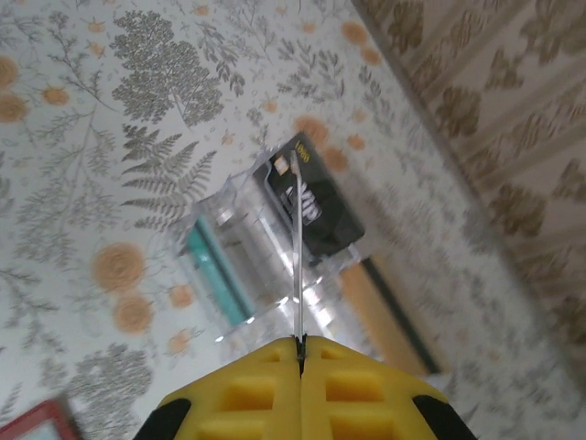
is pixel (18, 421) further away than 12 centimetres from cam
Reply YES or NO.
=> YES.
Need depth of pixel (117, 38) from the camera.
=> Approximately 37.0 centimetres.
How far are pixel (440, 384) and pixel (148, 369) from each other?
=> Approximately 26.5 centimetres.
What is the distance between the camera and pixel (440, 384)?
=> Approximately 34.1 centimetres.
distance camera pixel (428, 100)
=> Approximately 48.5 centimetres.
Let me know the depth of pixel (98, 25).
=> Approximately 36.9 centimetres.
